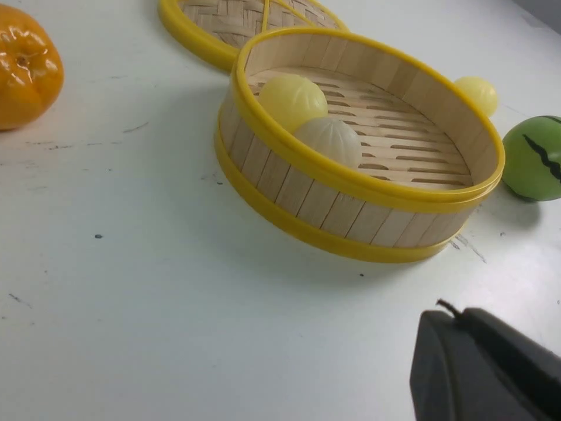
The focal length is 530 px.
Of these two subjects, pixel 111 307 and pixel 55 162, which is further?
pixel 55 162

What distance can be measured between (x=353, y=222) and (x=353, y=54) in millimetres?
209

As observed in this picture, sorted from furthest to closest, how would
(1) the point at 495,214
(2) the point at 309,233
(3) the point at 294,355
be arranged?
1. (1) the point at 495,214
2. (2) the point at 309,233
3. (3) the point at 294,355

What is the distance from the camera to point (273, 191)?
364 millimetres

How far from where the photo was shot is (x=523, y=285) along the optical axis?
0.418m

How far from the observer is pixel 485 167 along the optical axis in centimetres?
43.0

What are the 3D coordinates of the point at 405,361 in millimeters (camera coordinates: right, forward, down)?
(76, 325, 91)

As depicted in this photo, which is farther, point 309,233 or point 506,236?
point 506,236

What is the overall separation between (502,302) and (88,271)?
0.289 meters

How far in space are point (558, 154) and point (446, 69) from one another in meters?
0.271

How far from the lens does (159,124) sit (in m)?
0.417

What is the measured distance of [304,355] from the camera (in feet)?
0.997

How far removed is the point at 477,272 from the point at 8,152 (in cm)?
34.6

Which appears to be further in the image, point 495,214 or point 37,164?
point 495,214

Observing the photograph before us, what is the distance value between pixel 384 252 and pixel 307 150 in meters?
0.097

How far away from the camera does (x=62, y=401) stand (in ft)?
0.791

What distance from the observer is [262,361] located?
292mm

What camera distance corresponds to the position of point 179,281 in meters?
0.312

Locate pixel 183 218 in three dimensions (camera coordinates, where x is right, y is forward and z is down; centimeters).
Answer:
(-6.5, 35.1, 0.5)

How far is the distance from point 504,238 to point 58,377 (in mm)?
365

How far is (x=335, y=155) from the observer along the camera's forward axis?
0.361 meters

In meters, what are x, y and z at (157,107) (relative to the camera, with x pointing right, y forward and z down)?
(-0.101, 0.431, -0.085)

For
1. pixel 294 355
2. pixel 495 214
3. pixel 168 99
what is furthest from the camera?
pixel 495 214
